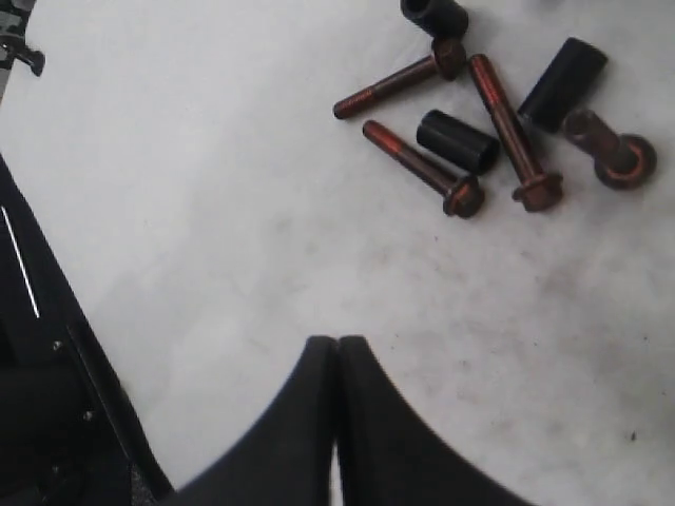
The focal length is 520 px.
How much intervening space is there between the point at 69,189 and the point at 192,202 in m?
0.172

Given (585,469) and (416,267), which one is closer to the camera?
(585,469)

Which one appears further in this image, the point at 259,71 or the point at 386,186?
the point at 259,71

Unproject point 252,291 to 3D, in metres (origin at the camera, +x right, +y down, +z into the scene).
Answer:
(-0.054, 0.038, 0.318)

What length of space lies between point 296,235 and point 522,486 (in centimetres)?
16.6

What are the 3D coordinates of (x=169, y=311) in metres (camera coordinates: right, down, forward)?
(-0.121, 0.058, 0.368)

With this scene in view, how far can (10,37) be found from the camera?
1.695 ft

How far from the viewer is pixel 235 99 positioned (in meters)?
0.332

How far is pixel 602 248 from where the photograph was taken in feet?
0.664

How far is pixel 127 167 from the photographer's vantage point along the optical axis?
405 mm

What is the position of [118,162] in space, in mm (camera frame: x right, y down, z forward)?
(-176, -53, 412)

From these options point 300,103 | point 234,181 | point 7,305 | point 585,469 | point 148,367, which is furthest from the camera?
point 7,305

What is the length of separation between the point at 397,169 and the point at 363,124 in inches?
1.14

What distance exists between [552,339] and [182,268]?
0.246m

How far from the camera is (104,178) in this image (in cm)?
42.3

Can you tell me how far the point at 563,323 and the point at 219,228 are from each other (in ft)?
0.707

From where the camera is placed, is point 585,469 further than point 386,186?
No

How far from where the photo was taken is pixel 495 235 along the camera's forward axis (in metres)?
0.228

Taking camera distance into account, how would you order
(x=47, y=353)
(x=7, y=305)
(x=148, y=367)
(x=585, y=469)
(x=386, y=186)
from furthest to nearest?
(x=7, y=305)
(x=47, y=353)
(x=148, y=367)
(x=386, y=186)
(x=585, y=469)

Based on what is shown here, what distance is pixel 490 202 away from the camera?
0.752 feet

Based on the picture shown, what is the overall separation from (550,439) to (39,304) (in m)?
0.459

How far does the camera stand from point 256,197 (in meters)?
0.318

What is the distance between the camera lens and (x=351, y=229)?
10.80 inches
